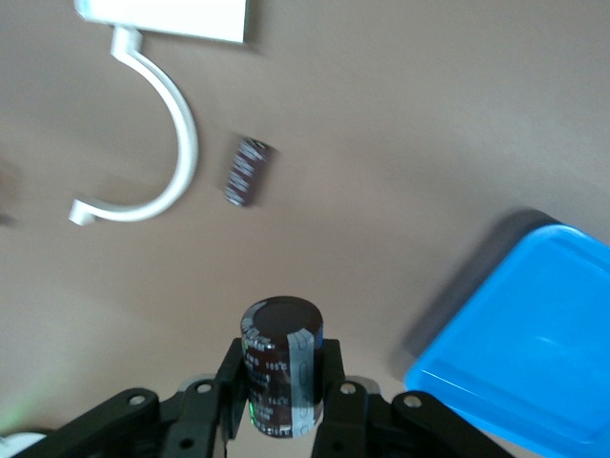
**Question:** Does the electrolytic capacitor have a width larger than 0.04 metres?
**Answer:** No

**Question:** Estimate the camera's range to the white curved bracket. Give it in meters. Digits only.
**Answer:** 0.343

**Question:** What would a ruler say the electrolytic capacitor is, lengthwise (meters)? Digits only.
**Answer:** 0.051

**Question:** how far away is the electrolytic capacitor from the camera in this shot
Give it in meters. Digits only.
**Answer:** 0.125

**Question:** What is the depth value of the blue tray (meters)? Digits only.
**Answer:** 0.454

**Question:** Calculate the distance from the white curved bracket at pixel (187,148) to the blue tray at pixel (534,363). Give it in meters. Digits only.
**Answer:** 0.473

